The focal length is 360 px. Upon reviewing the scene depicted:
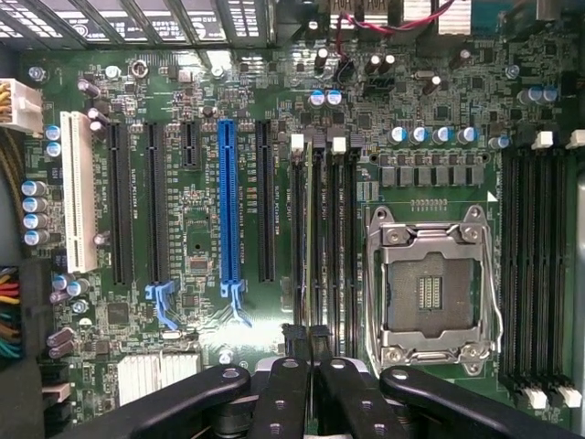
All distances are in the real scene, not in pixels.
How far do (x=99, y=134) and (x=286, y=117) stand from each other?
104mm

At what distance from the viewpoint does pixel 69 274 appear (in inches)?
7.99

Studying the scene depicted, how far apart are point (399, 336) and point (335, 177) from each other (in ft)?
0.325

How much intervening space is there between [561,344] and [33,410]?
295 millimetres

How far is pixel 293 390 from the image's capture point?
9.2 centimetres

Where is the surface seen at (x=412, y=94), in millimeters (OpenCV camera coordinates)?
(70, -75, 207)

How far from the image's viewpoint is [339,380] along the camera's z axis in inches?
3.83

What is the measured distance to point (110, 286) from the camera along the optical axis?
8.15 inches

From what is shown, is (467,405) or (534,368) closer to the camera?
(467,405)

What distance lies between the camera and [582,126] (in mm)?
212

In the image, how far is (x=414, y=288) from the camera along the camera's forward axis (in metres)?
0.210

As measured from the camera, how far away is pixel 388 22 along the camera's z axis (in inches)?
7.55

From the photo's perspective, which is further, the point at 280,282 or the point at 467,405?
the point at 280,282

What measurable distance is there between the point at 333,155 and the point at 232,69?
76mm

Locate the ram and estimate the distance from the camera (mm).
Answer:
(305, 238), 205 mm

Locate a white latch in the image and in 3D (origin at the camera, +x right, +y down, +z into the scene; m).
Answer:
(298,142), at (0.003, -0.043, 0.188)

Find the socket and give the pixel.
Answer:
(429, 289)

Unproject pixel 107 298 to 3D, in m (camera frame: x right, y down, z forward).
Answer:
(-0.107, 0.043, 0.207)

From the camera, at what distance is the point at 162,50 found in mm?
201
